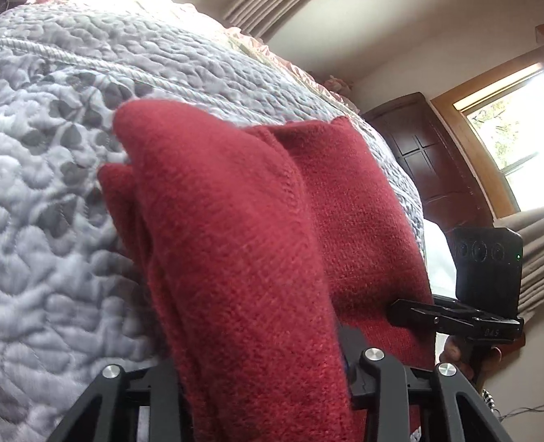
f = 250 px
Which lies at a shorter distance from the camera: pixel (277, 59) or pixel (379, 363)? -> Pixel (379, 363).
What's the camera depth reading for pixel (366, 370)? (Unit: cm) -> 7.0 cm.
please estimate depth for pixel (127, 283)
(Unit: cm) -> 11.6 cm.
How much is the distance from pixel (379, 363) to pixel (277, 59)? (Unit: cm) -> 131.8 cm.
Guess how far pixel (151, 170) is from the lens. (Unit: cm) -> 8.3 cm.
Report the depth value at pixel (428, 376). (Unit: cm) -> 6.3 cm.
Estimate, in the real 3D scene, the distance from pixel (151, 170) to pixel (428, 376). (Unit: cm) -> 12.5 cm.
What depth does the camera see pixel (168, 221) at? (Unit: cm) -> 7.7 cm.
